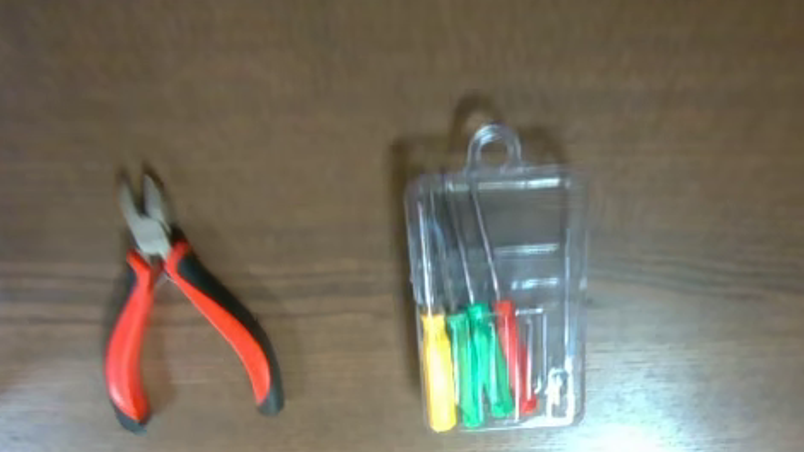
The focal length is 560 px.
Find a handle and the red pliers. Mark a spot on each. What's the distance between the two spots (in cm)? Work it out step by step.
Handle: at (214, 301), depth ≈ 22.7 cm
Red pliers: at (161, 254), depth ≈ 22.1 cm
Offset across the image ≈ 2.6 cm
Depth offset = 22.7 - 22.1 = 0.6 cm
Straight-line distance = sqrt(offset across the image^2 + depth offset^2) = sqrt(2.6^2 + 0.6^2) = 2.7 cm
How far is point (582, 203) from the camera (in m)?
0.236
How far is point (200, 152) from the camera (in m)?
0.219
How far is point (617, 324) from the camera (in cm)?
25.5
